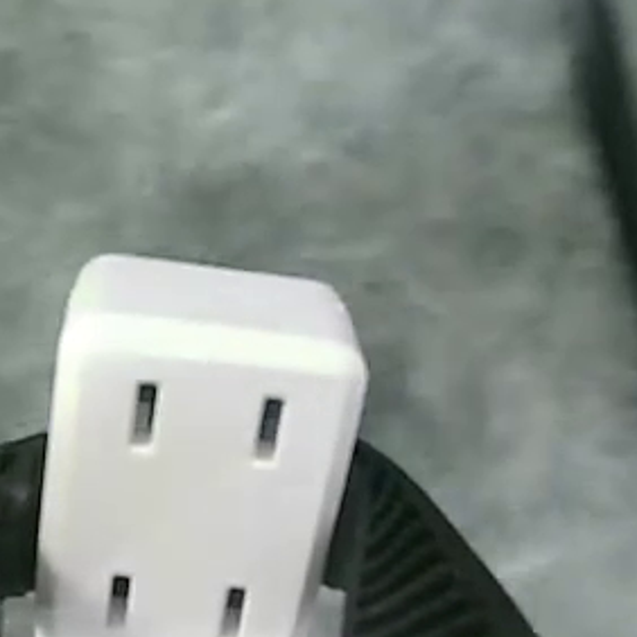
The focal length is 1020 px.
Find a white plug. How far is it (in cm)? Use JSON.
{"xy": [211, 385], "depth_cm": 10.8}
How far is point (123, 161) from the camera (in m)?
0.134
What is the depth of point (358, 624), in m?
0.098
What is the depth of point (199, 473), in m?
0.112
